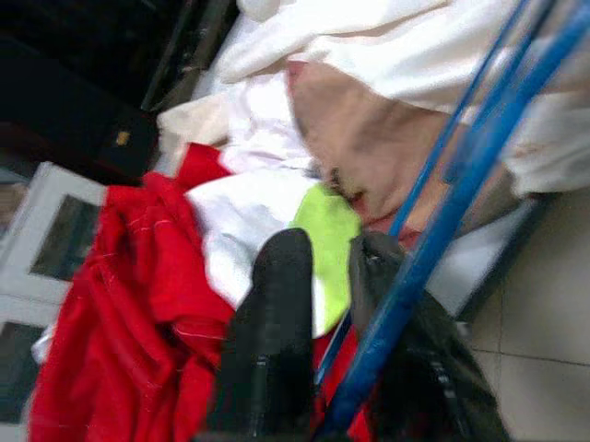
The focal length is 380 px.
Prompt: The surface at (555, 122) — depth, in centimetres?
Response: 16.9 centimetres.

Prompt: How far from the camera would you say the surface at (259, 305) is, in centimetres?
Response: 6.7 centimetres.

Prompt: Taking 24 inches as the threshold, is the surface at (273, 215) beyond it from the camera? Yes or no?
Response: No.

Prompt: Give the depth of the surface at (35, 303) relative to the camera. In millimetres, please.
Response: 1048 millimetres.

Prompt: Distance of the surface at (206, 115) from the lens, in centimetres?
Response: 48.6 centimetres.

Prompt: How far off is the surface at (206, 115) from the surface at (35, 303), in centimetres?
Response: 91.3 centimetres.

